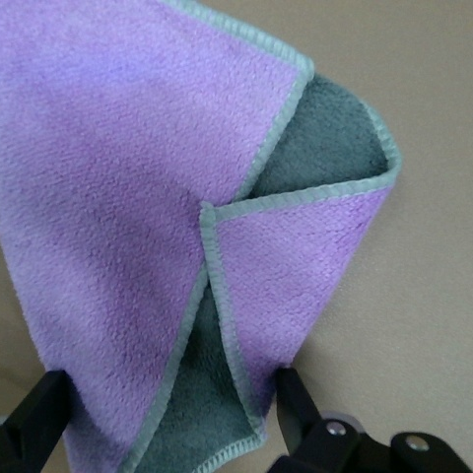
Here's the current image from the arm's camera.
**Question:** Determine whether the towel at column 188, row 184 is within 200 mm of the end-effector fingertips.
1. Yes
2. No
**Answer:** 1

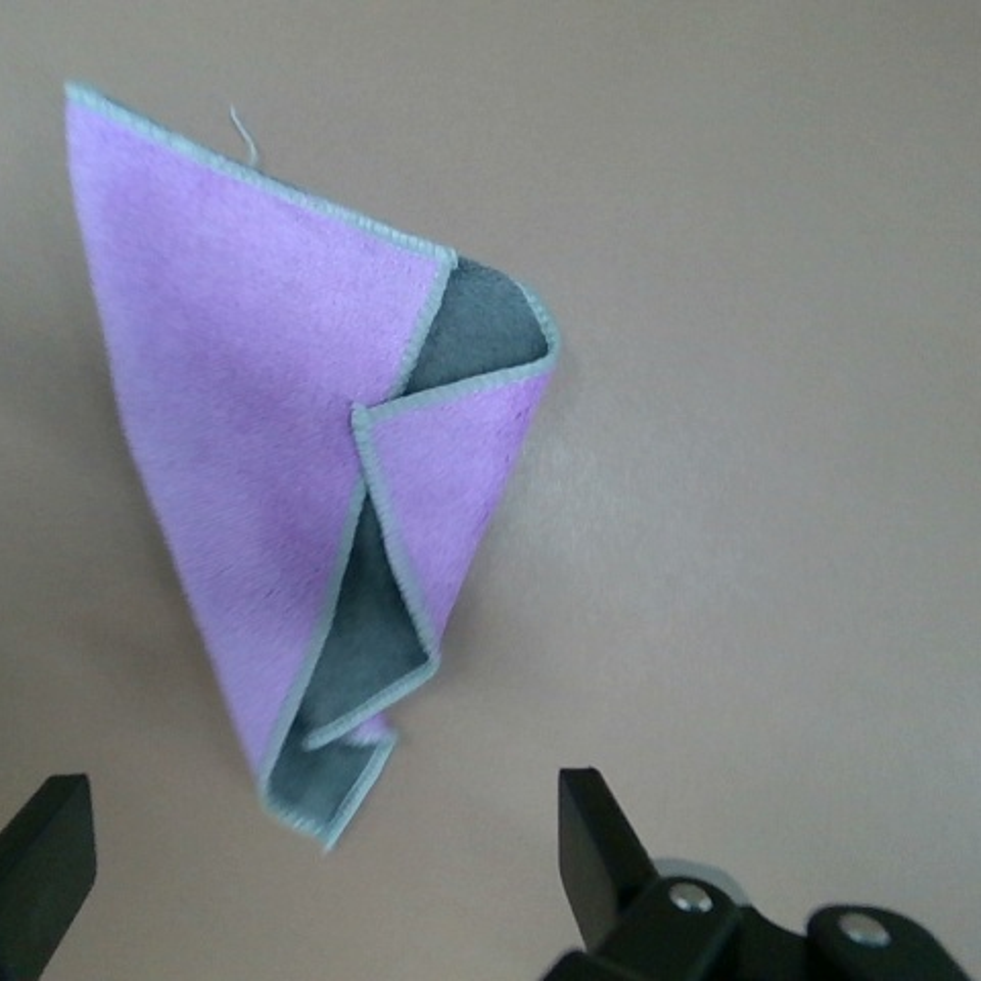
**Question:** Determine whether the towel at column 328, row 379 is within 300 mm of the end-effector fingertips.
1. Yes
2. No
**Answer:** 1

